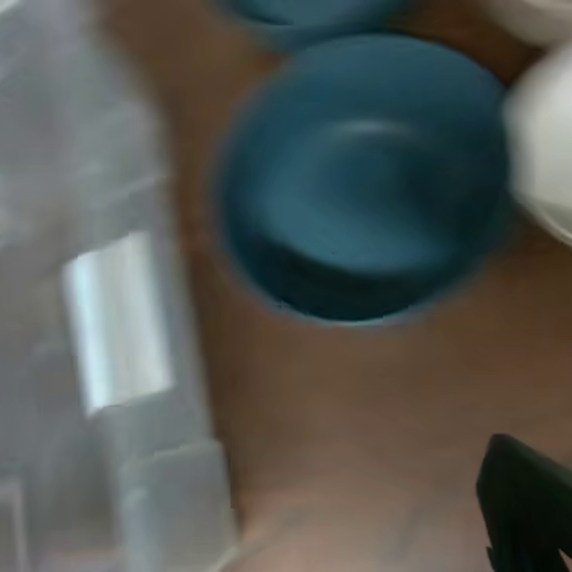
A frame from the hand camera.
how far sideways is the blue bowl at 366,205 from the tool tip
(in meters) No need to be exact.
0.09 m to the right
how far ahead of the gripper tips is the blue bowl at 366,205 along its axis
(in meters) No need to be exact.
0.25 m
